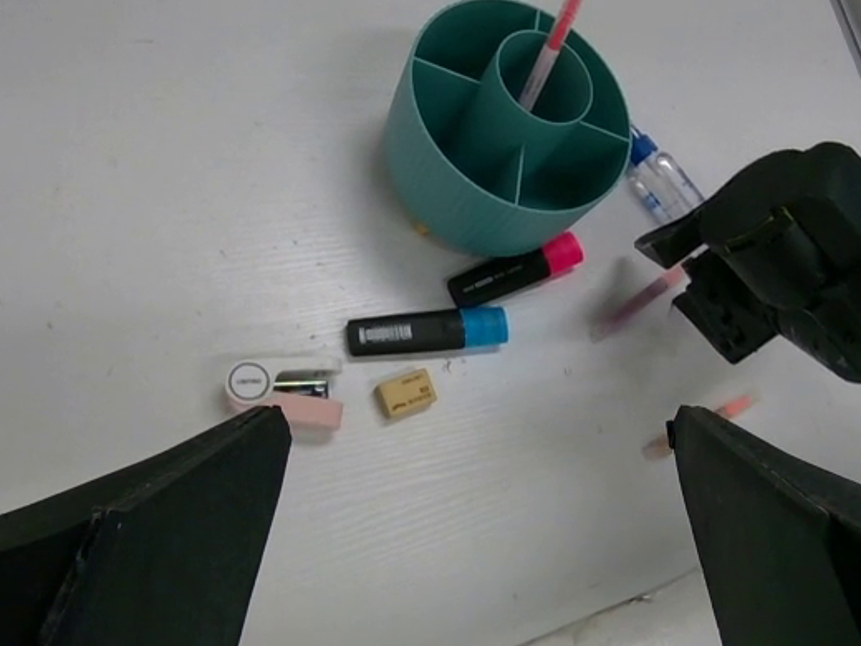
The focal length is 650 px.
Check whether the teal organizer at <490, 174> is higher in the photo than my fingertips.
Yes.

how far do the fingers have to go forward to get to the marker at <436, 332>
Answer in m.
The marker at <436, 332> is 0.188 m ahead.

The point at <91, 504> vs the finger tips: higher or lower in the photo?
The point at <91, 504> is lower in the photo.

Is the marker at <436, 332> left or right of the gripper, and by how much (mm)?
37 mm left, approximately.

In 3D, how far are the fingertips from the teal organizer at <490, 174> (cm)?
28.6 cm.

